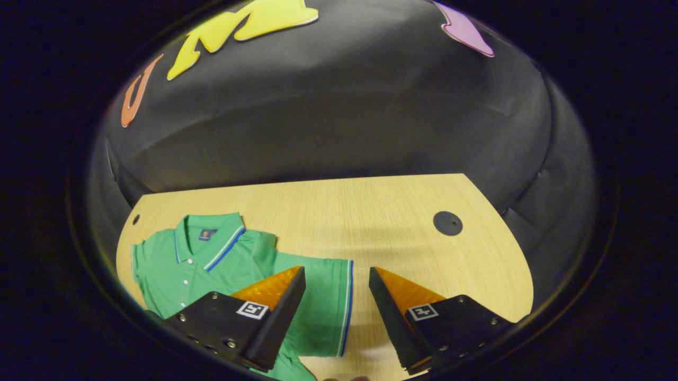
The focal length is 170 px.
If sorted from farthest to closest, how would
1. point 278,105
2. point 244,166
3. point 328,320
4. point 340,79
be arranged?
point 244,166, point 278,105, point 340,79, point 328,320

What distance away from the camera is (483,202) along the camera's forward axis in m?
0.252

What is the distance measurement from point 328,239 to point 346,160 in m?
0.171

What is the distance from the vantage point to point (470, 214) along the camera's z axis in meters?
0.235

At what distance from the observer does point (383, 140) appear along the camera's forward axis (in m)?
0.287

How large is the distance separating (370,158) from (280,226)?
21.1cm

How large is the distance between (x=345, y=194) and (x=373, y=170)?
9.0cm

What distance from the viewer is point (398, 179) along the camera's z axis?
32.3 centimetres

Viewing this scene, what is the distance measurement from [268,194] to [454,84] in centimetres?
42.6

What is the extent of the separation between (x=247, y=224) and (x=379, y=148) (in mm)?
278

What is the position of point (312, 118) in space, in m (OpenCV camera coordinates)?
(-0.045, -0.141, 0.248)

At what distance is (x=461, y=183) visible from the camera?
0.997 ft

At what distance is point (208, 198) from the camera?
0.303 m

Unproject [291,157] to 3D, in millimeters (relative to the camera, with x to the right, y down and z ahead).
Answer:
(-90, -80, 303)

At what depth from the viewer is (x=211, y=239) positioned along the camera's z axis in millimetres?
215

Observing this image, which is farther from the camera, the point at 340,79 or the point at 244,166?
the point at 244,166

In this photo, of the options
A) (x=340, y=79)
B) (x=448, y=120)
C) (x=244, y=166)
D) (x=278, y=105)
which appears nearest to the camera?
(x=340, y=79)

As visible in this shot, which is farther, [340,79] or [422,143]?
[422,143]

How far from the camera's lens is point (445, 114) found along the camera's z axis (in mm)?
239

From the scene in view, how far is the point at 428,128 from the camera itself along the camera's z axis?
26.7 centimetres

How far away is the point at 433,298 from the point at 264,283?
118mm

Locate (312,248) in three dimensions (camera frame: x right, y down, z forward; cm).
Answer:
(-3.7, 8.1, 21.5)
